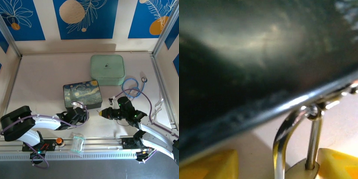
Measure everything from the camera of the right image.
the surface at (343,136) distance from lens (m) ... 0.12
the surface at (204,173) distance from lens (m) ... 0.07
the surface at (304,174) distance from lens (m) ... 0.09
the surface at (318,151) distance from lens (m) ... 0.09
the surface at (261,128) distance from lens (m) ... 0.11
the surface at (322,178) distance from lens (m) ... 0.08
